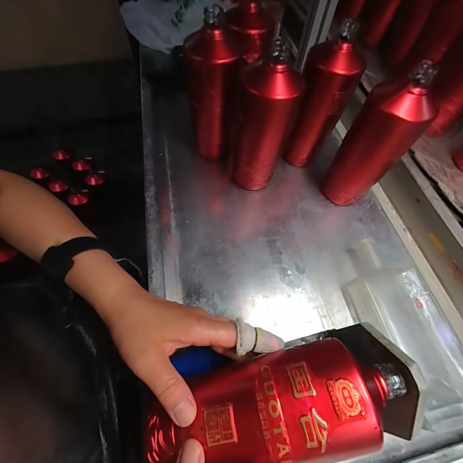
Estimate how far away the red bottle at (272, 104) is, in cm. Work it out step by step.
Edges: (282, 40), (239, 186)
Physical span: about 23.9 cm
Apparent span = sqrt((282 - 239)^2 + (186 - 40)^2) = 152 px
Focal length: about 240 px
Distance from the camera = focal length * physical span / apparent span = 240 * 23.9 / 152 = 37.7 cm
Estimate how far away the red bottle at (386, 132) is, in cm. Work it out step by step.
Edges: (437, 65), (325, 196)
Physical span: about 26.7 cm
Apparent span = sqrt((437 - 325)^2 + (196 - 65)^2) = 172 px
Distance from the camera = focal length * physical span / apparent span = 240 * 26.7 / 172 = 37.3 cm
